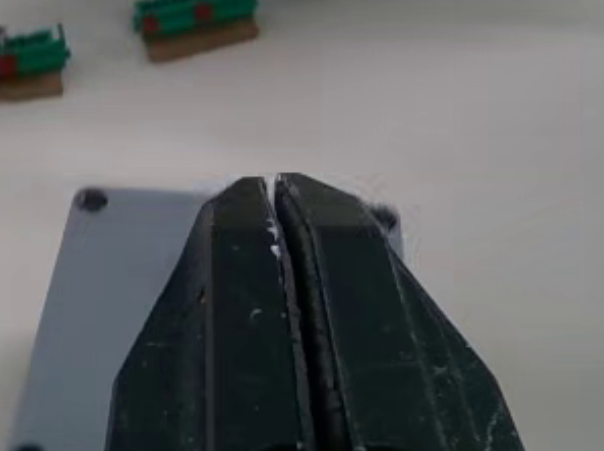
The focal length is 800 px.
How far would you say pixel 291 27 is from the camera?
0.304m

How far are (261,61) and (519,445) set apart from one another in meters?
0.241

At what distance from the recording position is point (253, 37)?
297 millimetres

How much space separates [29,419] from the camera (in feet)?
0.493

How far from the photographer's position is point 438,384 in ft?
0.214

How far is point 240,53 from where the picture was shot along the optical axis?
293 mm

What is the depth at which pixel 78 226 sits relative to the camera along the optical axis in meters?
0.177

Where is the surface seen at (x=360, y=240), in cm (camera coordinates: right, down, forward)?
(0.5, 0.1, 7.5)

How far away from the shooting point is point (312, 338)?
2.63 inches

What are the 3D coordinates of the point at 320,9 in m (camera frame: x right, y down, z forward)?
(0.007, -0.084, 0.312)

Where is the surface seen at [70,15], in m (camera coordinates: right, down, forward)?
(-0.090, -0.082, 0.301)

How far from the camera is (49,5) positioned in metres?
0.304

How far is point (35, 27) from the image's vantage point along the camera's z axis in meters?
0.295
